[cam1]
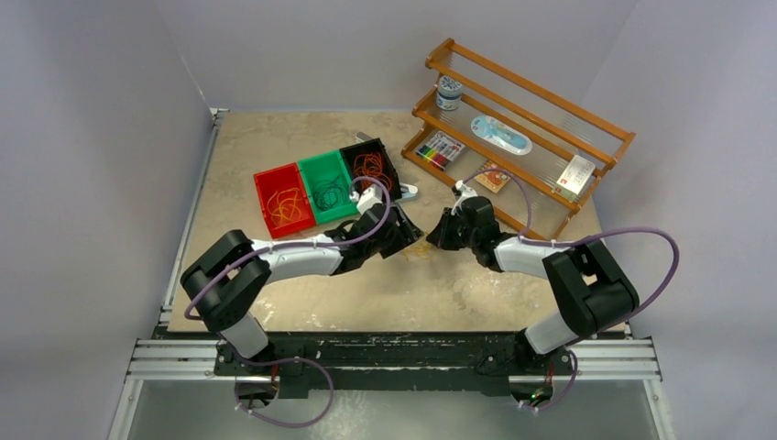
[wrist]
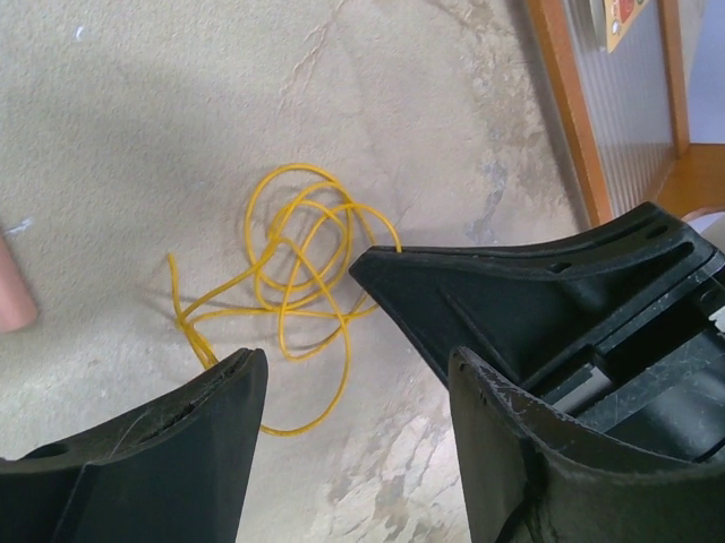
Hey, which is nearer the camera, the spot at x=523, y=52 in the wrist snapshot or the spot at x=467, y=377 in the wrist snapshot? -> spot at x=467, y=377 in the wrist snapshot
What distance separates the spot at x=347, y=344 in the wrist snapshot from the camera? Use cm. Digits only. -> 24.3
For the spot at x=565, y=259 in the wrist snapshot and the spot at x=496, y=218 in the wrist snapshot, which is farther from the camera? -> spot at x=496, y=218 in the wrist snapshot
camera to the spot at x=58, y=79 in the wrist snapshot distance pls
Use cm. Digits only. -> 14.4
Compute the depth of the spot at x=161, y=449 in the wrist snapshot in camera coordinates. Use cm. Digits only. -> 7.8
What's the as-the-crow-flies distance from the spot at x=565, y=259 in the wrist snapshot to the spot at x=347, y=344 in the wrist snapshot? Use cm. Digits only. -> 11.5
